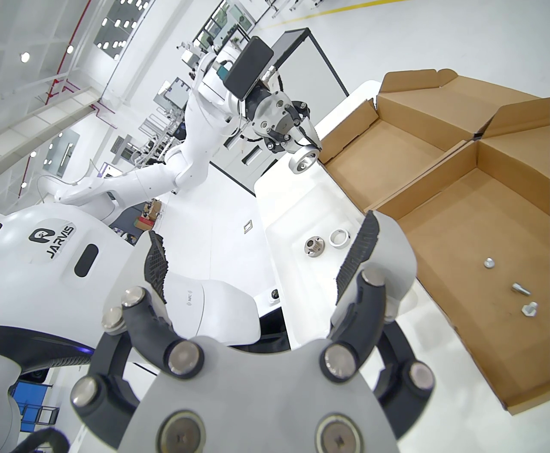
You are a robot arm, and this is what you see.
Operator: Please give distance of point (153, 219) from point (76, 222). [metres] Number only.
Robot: 5.081
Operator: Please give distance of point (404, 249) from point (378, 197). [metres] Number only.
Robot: 0.445
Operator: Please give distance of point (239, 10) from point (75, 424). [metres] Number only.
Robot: 7.735
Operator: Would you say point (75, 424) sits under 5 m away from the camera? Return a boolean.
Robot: True
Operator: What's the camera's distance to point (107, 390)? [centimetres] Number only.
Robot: 5.6
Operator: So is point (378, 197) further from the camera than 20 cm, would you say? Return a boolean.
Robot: True
